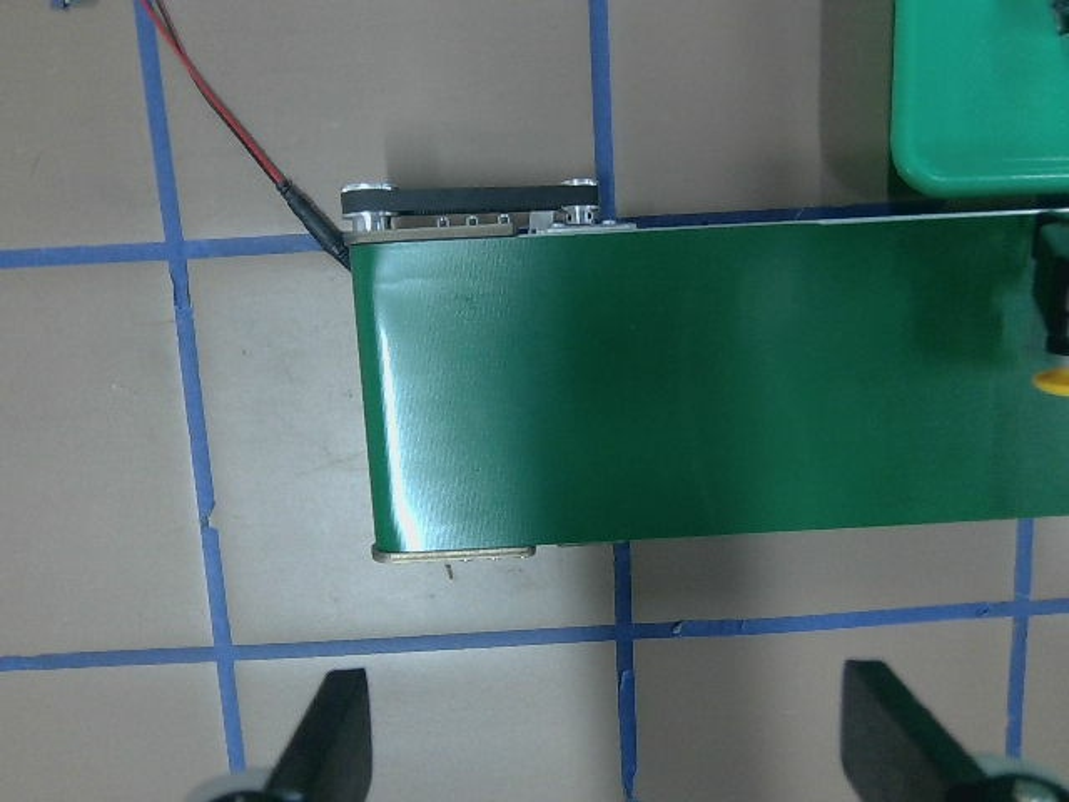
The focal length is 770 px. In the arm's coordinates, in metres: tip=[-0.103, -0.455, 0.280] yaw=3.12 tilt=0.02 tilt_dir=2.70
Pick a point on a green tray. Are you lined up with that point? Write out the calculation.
Green tray: pixel (981, 65)
Going straight down, the gripper lands at: (560, 470)
Gap right in the picture ≈ 0.230 m
Gap up in the picture ≈ 0.202 m
Picture right, in the arm's axes = (cos(yaw), sin(yaw)) = (cos(3.12), sin(3.12)) = (-1.000, 0.022)
Picture up, in the arm's axes = (-sin(yaw), cos(yaw)) = (-0.022, -1.000)
Move = gap right × picture right + gap up × picture up = 0.230 × (-1.000, 0.022) + 0.202 × (-0.022, -1.000) = (-0.234, -0.197) m
Goal = tip + move = (-0.103, -0.455) + (-0.234, -0.197) = (-0.337, -0.652) m
Distance to move = √((-0.234)² + (-0.197)²) = 0.306 m
Lined up (within 0.02 m)? 0.306 ≥ 0.02, so no
